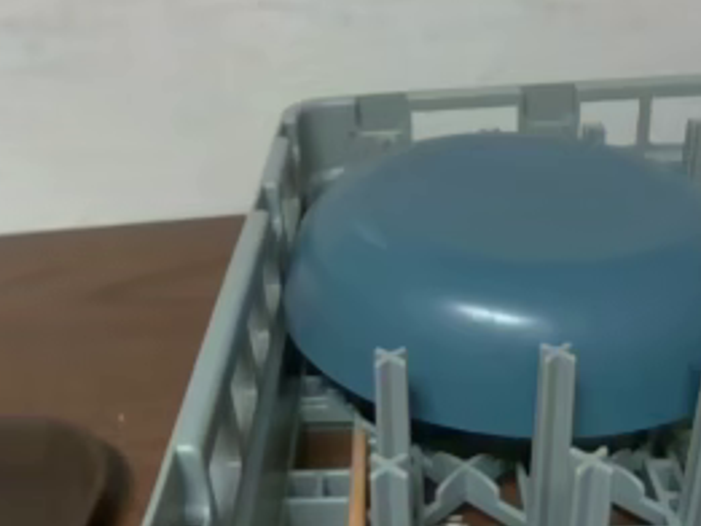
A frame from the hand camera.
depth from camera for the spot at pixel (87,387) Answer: 0.434 m
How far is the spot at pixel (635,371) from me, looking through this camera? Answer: 0.297 m
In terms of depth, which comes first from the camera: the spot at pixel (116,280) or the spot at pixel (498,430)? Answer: the spot at pixel (498,430)
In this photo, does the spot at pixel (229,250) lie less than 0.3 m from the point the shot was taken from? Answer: no
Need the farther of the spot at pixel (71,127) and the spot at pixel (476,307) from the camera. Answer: the spot at pixel (71,127)
